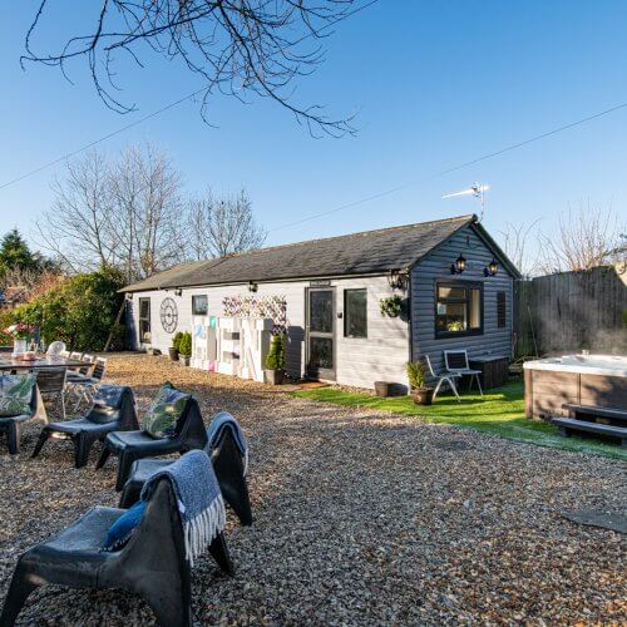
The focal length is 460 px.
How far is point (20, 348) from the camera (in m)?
8.328
